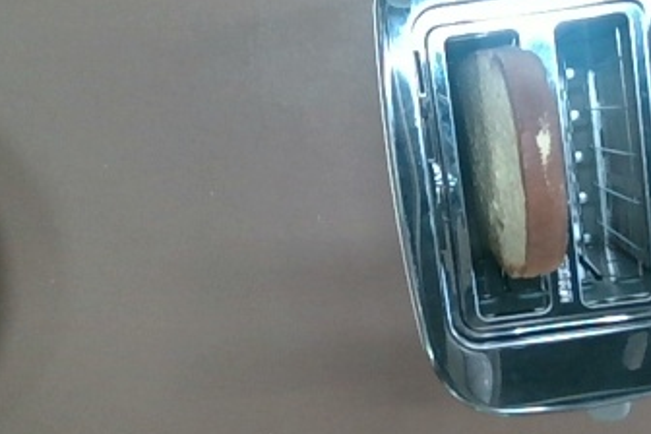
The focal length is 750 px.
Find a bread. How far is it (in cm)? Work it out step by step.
Pixel: (506, 92)
Edge pixels: (502, 49), (528, 277)
Apparent size = √((528 - 502)² + (277 - 49)²) = 229 px
True size ≈ 10.0 cm
Depth = focal length · true size / apparent size = 750 · 10.0 / 229 = 32.8 cm
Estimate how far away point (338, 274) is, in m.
0.560
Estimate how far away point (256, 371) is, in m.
0.572
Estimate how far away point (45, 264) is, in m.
0.564
